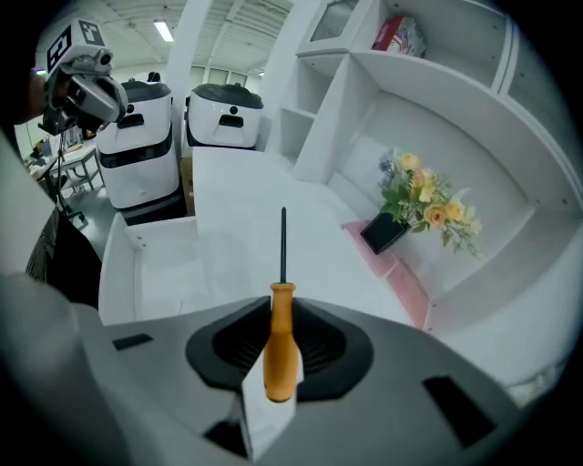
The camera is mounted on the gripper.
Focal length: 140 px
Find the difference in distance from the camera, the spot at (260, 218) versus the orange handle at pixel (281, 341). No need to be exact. 0.24 m.
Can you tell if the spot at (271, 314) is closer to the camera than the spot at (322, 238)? Yes.
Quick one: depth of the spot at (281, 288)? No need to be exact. 0.11 m.
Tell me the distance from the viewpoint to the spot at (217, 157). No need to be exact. 0.48 m.
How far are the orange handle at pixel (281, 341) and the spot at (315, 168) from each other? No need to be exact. 0.61 m.
